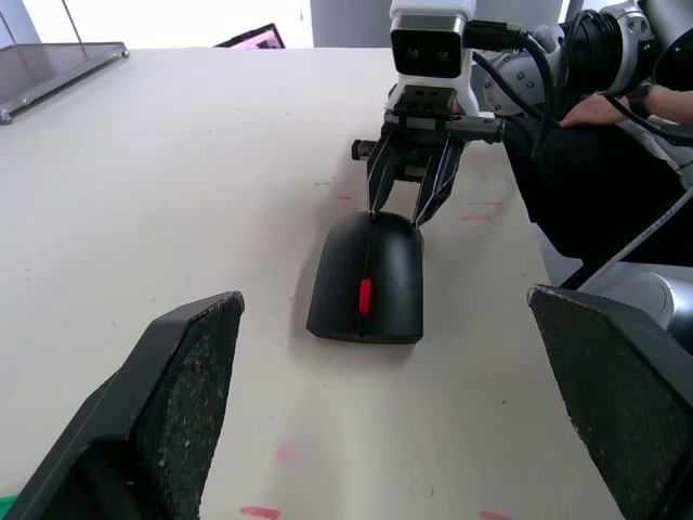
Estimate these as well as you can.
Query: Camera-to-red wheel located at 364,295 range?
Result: Roughly 21 centimetres.
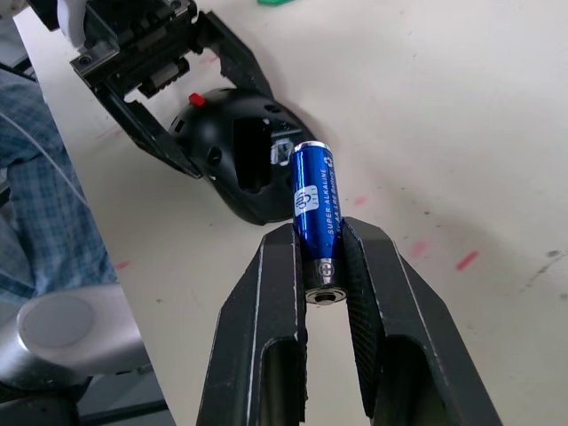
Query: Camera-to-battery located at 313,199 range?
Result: Roughly 10 centimetres.
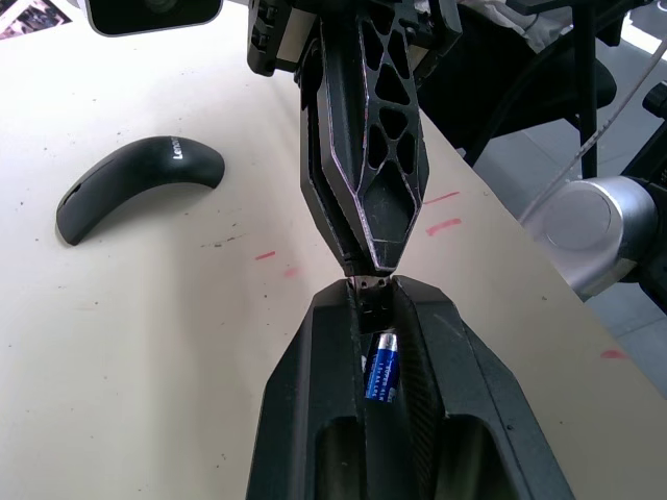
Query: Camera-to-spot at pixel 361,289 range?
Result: Roughly 10 centimetres.
